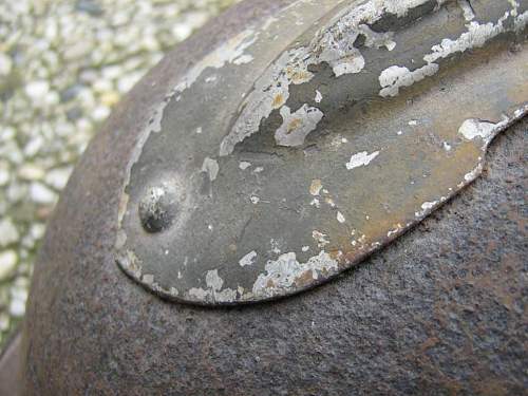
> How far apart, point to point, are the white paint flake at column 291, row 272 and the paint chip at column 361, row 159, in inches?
1.1 in.
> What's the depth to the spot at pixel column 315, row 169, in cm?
22.5 cm.
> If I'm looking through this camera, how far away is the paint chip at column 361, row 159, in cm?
22.2 cm.
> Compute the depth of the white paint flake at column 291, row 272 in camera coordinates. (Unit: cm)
21.8 cm.
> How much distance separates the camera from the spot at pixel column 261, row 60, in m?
0.249 m.
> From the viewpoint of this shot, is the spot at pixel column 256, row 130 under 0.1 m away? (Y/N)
N.
